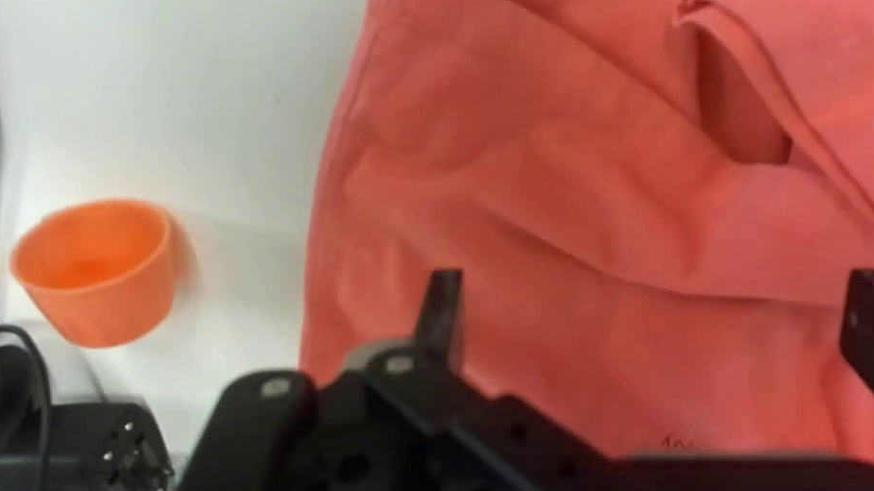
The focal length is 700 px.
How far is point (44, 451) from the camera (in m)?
0.34
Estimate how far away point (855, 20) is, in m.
0.19
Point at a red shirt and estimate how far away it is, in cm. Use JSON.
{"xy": [550, 202], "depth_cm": 23.7}
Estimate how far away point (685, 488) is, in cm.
9.0
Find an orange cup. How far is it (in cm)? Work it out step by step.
Location: (118, 303)
Edge pixels: (65, 209), (153, 329)
Size in the image = √((153 − 65)² + (329 − 209)²) = 149 px
True size ≈ 6.6 cm
Depth = focal length × true size ÷ size in the image = 700 × 6.6 ÷ 149 = 31.0 cm
